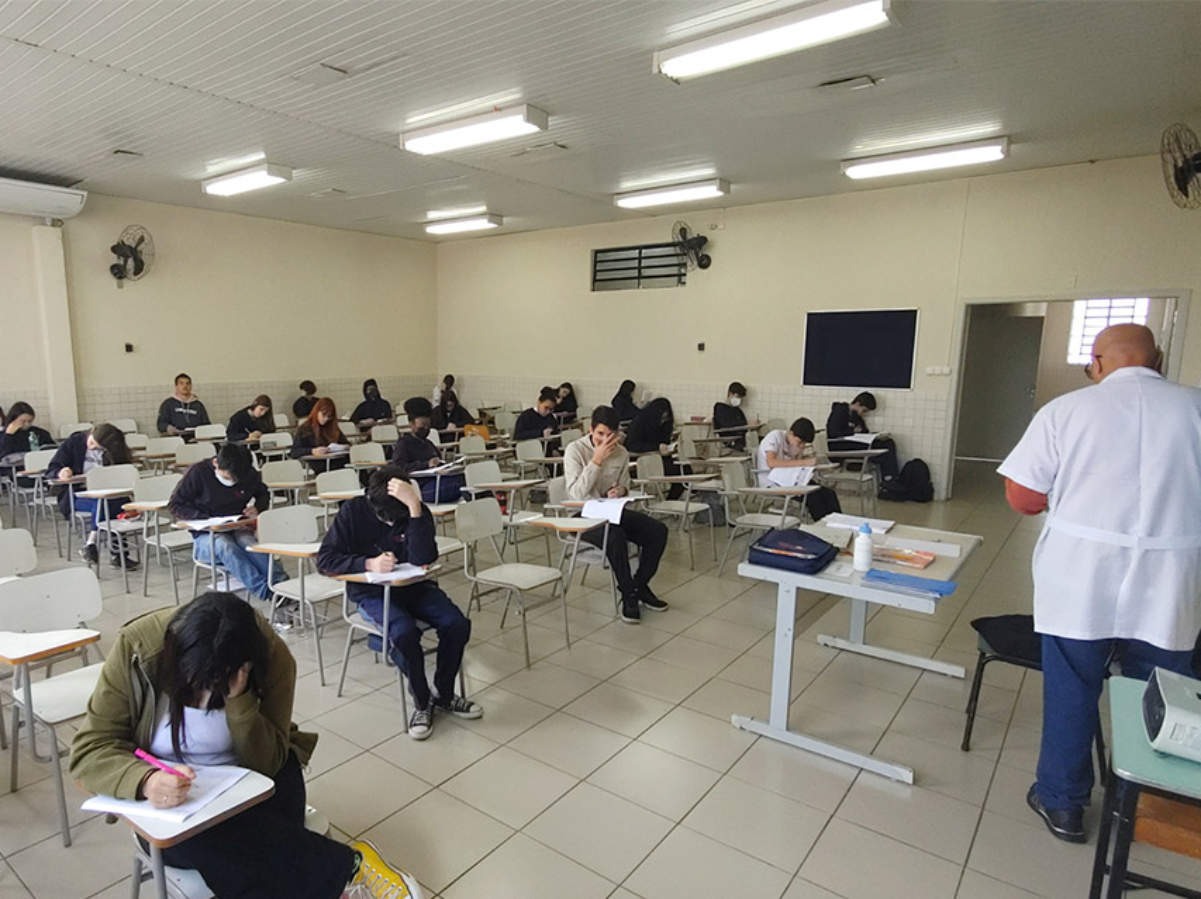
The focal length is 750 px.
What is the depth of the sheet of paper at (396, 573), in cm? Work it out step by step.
Opposite edges: (364, 577), (428, 569)
Physical span: about 27.7 cm
Span in the image = sqrt((428 - 364)^2 + (577 - 569)^2) = 64 px
Distance from the camera = focal length * physical span / span in the image = 750 * 27.7 / 64 = 324.6 cm
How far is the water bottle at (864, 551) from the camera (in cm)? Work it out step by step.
Opposite edges: (864, 523), (860, 572)
Physical span: about 20.0 cm
Span in the image = sqrt((864 - 860)^2 + (572 - 523)^2) = 49 px
Distance from the camera = focal length * physical span / span in the image = 750 * 20.0 / 49 = 306.1 cm
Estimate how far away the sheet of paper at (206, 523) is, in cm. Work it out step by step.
Opposite edges: (179, 525), (241, 518)
Physical span: about 35.1 cm
Span in the image = sqrt((241 - 179)^2 + (525 - 518)^2) = 62 px
Distance from the camera = focal length * physical span / span in the image = 750 * 35.1 / 62 = 424.6 cm
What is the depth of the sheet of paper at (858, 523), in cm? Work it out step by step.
Opposite edges: (823, 519), (892, 529)
Physical span: about 35.0 cm
Span in the image = sqrt((892 - 823)^2 + (529 - 519)^2) = 70 px
Distance from the camera = focal length * physical span / span in the image = 750 * 35.0 / 70 = 375.0 cm
